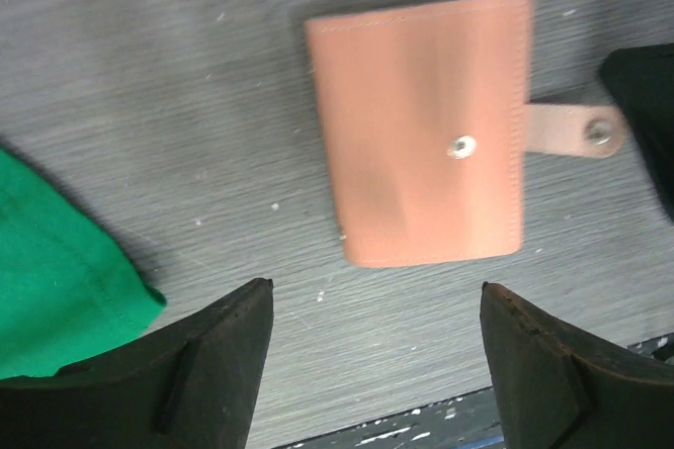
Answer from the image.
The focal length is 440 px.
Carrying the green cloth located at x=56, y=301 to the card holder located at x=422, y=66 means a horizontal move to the right in the frame.
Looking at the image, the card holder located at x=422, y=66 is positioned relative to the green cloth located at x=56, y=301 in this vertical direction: up.
